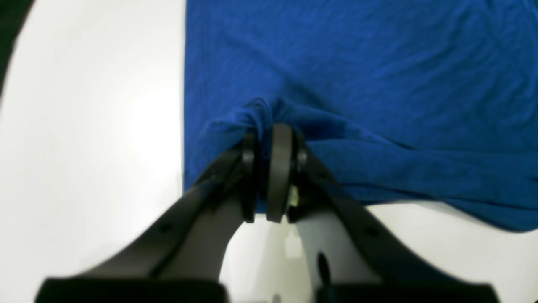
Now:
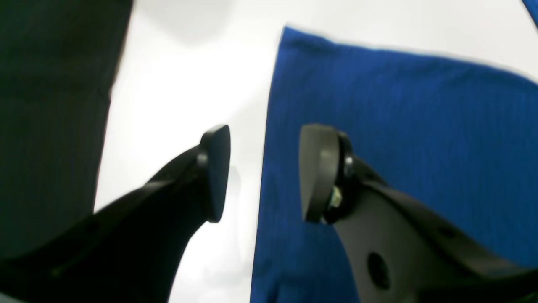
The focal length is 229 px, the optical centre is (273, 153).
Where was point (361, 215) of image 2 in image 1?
on the gripper
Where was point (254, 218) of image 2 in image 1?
[178, 157]
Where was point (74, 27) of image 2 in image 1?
out of view
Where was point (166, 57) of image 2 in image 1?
out of view
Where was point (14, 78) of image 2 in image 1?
out of view
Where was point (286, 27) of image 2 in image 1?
out of view
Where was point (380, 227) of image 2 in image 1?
on the gripper
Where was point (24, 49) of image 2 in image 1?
out of view
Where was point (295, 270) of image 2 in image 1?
hidden
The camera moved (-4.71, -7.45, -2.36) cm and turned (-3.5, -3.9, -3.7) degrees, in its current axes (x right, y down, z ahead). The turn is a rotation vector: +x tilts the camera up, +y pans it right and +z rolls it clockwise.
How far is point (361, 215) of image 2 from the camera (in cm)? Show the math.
In image 1: it moves with the camera, so can't triangulate
Estimated depth ≈ 8.2 cm
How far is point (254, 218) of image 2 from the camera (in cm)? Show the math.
In image 1: (178, 157)
Lens distortion: small
With the camera's turn undone = (178, 157) rotated by (3.5, 3.9, 3.7) degrees = (196, 138)
Shift in y = 138 - 218 = -80 px
Pixels from centre = 138 - 153 = -15 px
Depth = (focal length * move down - pixels from centre * move ahead) / shift = (229 * (-7.45) - (-15) * (-2.36)) / (-80) = (-1706.05 - 35.4) / (-80) = -1741.45 / (-80) = 21.8 cm
